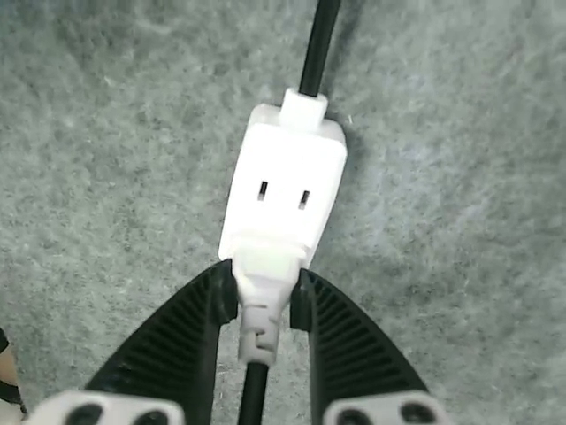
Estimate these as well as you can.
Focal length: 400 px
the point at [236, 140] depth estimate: 4.7 in
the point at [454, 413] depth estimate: 6.5 in
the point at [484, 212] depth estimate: 4.7 in
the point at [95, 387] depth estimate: 3.1 in
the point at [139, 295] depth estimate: 6.3 in
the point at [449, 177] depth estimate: 4.5 in
